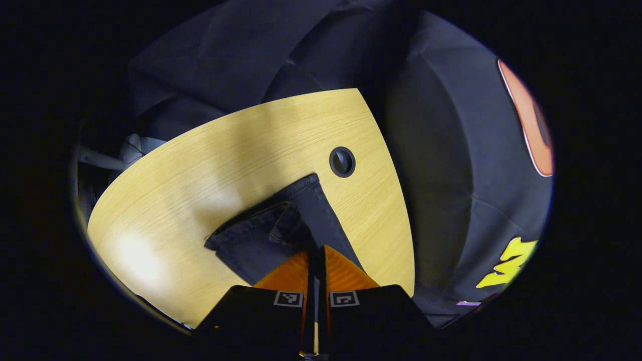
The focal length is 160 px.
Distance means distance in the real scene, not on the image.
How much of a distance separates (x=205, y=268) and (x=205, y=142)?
0.641ft

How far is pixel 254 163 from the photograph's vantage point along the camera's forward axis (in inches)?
7.66

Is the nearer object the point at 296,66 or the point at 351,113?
the point at 351,113

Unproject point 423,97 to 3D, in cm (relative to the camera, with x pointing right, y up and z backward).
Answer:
(18.0, 17.1, -19.5)

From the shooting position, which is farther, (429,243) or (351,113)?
(429,243)

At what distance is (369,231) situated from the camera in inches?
11.41

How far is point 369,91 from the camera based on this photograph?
0.283 metres

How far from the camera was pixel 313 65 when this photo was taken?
0.314 m

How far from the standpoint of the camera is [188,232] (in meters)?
0.146

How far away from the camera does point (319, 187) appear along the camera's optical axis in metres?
0.234

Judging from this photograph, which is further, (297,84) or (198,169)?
(297,84)

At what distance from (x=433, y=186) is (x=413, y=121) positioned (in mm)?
160

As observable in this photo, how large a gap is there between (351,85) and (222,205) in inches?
14.88

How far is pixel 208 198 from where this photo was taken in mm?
162

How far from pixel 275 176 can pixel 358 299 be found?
0.610 feet

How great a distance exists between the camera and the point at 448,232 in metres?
0.287

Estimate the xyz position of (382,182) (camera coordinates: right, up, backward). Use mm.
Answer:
(129, 5, -312)

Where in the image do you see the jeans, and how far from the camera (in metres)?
(261, 235), 0.183 metres
